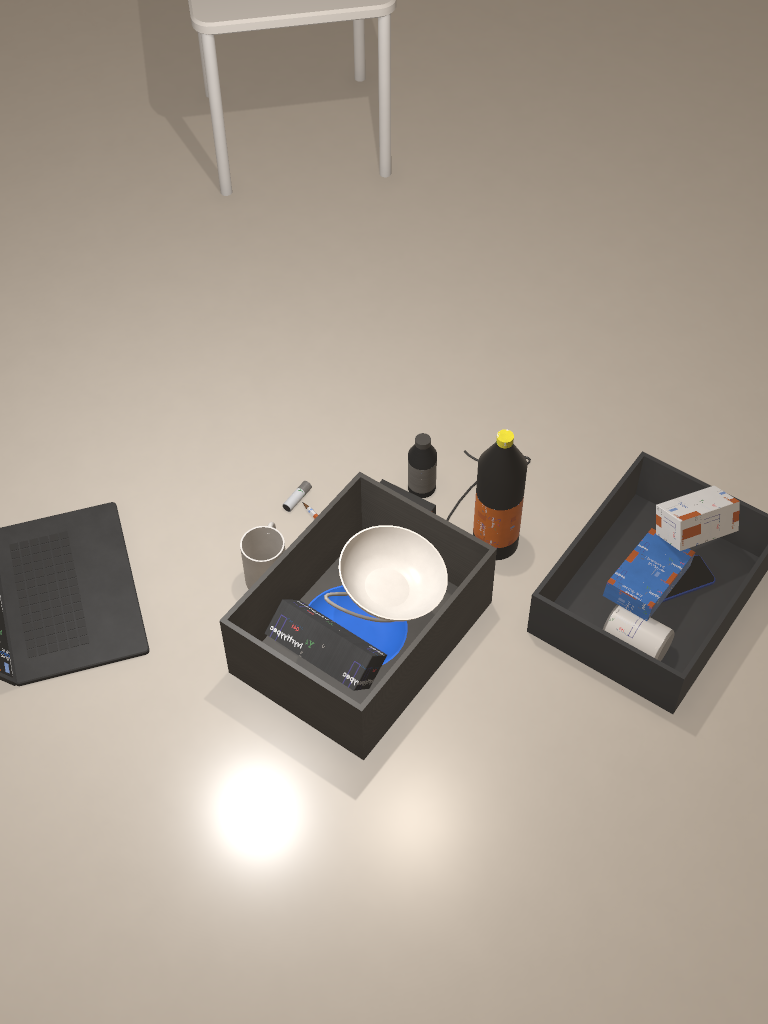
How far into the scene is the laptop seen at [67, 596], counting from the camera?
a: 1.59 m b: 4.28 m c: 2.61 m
c

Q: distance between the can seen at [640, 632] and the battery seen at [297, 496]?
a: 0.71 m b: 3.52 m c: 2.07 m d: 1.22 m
a

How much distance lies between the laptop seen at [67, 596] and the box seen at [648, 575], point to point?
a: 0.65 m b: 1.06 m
b

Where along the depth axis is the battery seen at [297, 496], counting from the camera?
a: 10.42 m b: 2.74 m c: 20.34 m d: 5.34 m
b

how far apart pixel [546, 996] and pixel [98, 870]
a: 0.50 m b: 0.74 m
b

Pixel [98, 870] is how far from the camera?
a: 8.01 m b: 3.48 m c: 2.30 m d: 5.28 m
c

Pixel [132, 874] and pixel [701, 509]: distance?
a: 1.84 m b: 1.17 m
b

